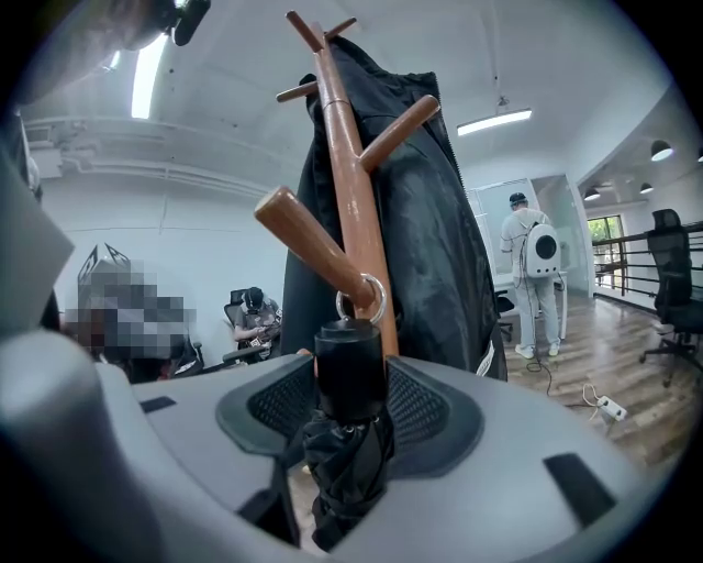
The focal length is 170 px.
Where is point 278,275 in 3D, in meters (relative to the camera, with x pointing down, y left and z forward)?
(-0.043, 1.363, 2.959)

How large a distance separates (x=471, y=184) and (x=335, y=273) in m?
4.02

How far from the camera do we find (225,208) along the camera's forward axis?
2.22m

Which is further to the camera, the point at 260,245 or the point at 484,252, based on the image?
the point at 260,245

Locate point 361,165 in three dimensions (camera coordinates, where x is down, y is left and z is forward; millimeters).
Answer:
(-97, -9, 128)

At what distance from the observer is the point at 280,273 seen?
9.853ft

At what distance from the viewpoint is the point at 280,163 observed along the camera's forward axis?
268.1 cm

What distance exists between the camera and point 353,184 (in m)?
0.13

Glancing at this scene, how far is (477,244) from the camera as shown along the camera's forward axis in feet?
0.45

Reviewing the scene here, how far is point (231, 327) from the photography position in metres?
2.15

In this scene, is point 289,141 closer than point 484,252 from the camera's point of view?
No

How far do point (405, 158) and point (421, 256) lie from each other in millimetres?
97

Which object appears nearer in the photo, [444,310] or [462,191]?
[444,310]

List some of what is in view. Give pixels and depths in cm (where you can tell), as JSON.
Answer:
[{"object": "folded black umbrella", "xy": [349, 375], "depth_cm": 8.7}, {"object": "metal ring", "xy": [368, 300]}]

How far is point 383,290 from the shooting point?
12.4cm

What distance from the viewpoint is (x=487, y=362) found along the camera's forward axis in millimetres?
113

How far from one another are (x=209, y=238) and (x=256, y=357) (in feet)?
7.34

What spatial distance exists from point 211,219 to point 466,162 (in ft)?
15.65
